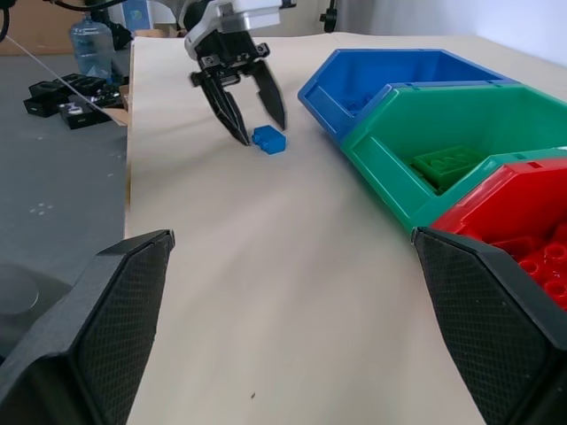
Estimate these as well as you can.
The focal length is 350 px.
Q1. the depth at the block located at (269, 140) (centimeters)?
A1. 33.9 cm.

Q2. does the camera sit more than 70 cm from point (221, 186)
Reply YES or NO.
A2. NO.

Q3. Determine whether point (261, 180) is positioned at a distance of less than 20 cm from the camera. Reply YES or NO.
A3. NO.

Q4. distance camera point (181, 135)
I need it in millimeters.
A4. 363 mm.

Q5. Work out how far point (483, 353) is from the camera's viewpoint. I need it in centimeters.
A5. 7.1 cm.

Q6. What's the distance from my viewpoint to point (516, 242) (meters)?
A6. 0.207 m.

